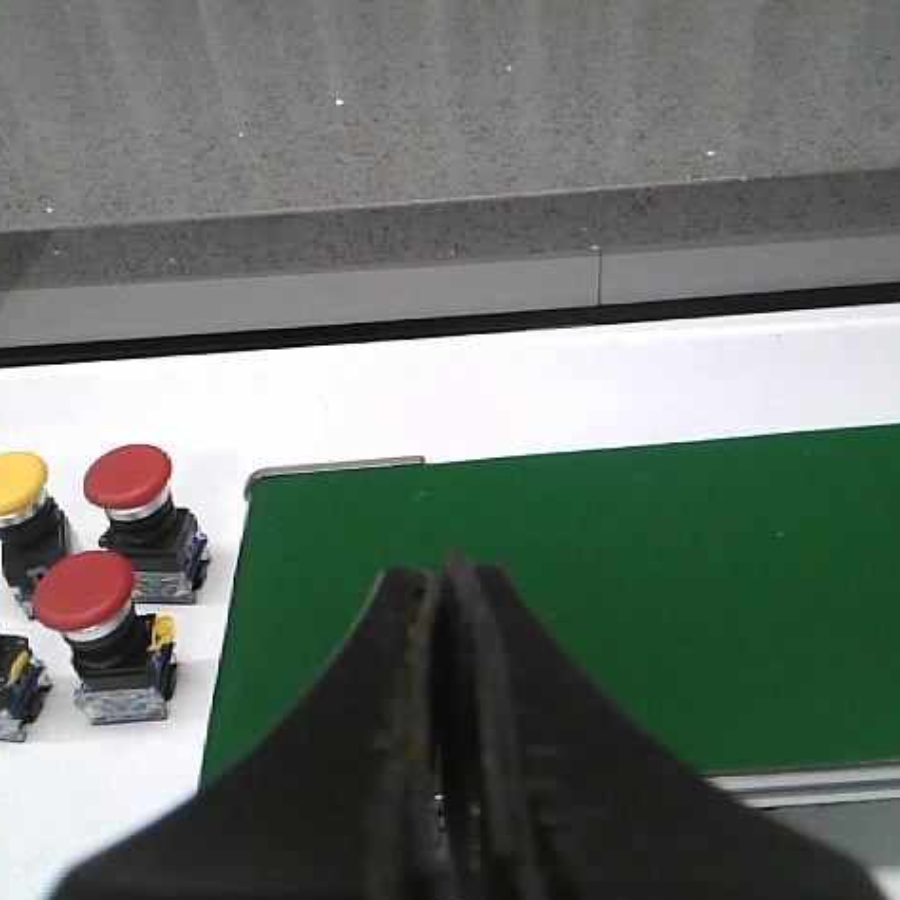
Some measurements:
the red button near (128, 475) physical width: 3.6 centimeters
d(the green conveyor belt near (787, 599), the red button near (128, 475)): 27.3 centimeters
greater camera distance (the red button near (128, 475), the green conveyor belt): the red button
